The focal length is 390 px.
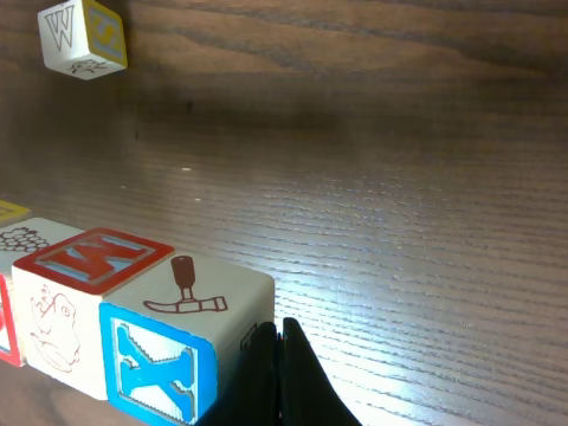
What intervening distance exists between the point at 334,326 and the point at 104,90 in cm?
18.4

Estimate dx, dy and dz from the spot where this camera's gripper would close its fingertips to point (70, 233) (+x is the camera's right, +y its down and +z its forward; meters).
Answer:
(-0.060, -0.028, 0.018)

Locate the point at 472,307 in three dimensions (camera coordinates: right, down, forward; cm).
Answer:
(8.3, 4.2, 17.2)

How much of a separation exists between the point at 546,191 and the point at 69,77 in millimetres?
257

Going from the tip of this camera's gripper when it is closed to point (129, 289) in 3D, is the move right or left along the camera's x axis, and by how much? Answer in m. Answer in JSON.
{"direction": "left", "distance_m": 0.031}

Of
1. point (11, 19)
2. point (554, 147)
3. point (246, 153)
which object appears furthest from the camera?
point (11, 19)

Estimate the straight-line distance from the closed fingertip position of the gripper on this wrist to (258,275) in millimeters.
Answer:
19

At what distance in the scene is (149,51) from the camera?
0.684 ft

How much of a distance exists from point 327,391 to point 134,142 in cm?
19.3

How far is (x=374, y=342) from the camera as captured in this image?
0.186 m

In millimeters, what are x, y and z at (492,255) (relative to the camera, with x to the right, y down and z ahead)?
(90, 18, 168)

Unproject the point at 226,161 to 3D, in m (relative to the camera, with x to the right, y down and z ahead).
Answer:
(-0.030, -0.027, 0.200)

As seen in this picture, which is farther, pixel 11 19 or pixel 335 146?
pixel 11 19

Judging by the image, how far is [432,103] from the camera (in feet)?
0.558

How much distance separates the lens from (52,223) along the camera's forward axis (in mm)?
121

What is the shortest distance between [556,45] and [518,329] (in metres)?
0.117

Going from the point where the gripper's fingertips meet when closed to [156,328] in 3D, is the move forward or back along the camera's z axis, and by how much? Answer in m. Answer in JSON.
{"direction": "back", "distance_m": 0.018}

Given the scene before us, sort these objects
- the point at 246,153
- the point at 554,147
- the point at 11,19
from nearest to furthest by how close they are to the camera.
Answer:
the point at 554,147, the point at 246,153, the point at 11,19

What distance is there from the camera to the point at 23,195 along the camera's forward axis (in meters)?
0.245

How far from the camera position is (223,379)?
0.076 m

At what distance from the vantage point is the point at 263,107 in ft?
0.631

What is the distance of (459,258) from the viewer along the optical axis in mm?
172

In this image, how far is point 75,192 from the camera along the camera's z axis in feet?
0.760

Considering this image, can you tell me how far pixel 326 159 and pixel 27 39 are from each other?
206 millimetres

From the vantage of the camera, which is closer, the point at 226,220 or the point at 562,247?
the point at 562,247

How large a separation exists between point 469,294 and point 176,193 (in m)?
0.153

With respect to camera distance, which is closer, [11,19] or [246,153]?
[246,153]
